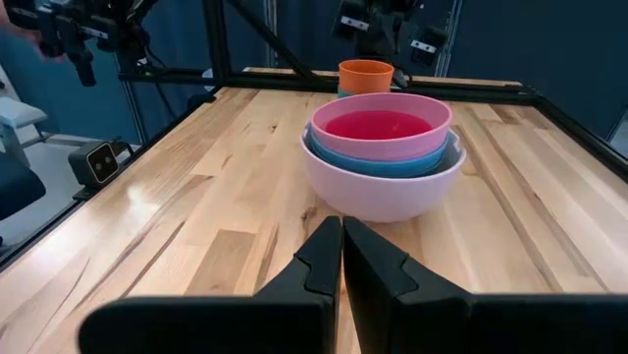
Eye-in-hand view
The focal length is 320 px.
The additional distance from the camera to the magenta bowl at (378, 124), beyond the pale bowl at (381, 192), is 0.12 m.
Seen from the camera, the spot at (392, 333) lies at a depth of 0.06 m.
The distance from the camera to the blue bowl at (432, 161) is 0.31 m.
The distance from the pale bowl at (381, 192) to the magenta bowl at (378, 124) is 0.14 m.
